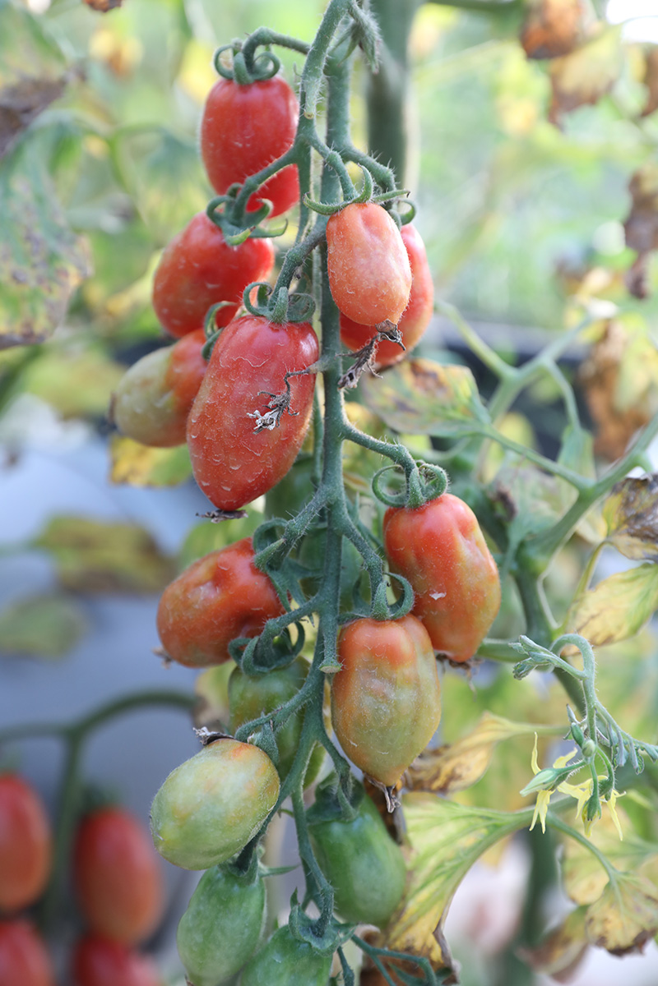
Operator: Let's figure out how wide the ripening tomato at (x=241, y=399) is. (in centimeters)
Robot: roughly 3 cm
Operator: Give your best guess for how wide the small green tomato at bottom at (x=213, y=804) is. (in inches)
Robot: roughly 1 in
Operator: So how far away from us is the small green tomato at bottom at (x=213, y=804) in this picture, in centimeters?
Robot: roughly 32 cm
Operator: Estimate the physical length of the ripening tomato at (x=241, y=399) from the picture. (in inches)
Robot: roughly 2 in
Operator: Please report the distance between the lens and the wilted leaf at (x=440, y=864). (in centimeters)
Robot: roughly 40 cm
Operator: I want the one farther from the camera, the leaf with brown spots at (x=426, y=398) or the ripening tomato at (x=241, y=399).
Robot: the leaf with brown spots
